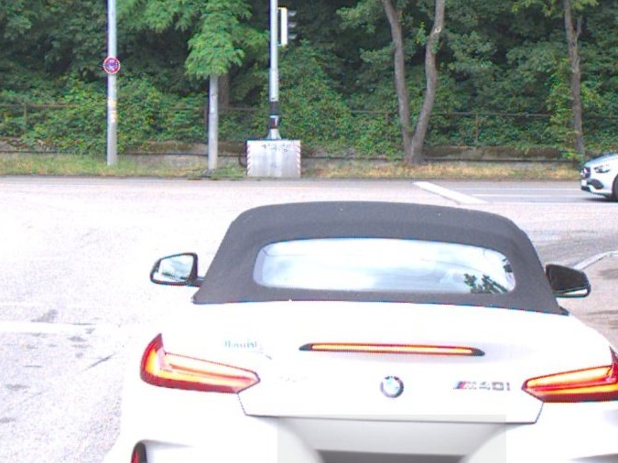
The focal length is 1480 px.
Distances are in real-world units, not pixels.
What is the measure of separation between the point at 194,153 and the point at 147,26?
355 cm

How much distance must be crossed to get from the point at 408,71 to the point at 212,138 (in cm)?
634

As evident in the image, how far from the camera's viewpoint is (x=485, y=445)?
4542 mm

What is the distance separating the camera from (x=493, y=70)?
1617 inches

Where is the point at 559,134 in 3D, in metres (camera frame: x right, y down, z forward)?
(6.86, -2.54, 40.20)

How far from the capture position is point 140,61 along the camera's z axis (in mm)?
42573

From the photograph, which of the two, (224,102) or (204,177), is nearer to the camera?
(204,177)

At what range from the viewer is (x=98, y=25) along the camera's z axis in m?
42.2

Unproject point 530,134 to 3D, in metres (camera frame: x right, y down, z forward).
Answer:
(6.25, -2.60, 41.48)

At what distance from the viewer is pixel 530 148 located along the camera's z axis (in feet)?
134

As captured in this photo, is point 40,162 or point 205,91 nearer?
point 40,162

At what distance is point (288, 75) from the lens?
134 feet

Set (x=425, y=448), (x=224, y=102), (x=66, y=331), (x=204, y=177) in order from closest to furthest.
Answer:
(x=425, y=448), (x=66, y=331), (x=204, y=177), (x=224, y=102)

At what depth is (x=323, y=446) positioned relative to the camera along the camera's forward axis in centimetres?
467

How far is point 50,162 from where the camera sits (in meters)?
39.9

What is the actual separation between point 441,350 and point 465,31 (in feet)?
122

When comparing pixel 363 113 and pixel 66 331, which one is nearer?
pixel 66 331

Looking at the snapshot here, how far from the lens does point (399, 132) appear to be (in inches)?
1612

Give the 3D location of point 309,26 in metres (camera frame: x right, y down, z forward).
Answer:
(0.02, -5.80, 43.55)

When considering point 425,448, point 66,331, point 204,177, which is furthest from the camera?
point 204,177

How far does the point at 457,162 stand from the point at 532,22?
180 inches

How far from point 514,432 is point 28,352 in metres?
6.66

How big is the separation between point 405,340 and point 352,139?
36522 mm
